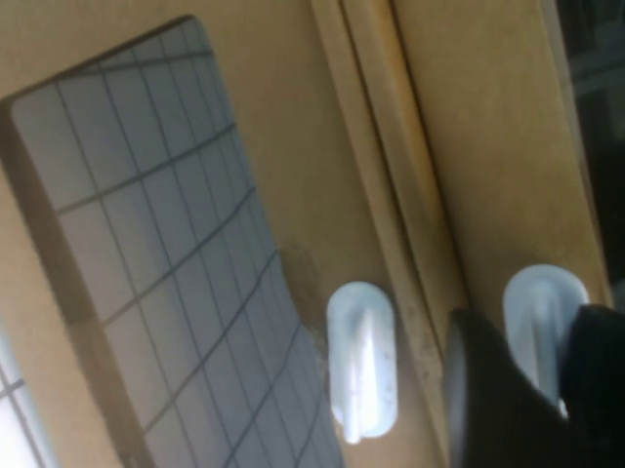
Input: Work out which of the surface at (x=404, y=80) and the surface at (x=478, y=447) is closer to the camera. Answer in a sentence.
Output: It looks like the surface at (x=478, y=447) is nearer.
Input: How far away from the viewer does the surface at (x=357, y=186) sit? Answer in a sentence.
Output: Its depth is about 0.127 m.
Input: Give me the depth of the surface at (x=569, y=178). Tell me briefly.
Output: Roughly 0.110 m.
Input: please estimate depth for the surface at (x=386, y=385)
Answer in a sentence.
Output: That's 0.139 m.
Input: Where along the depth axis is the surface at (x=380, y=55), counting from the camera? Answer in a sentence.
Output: I'd say 0.120 m.
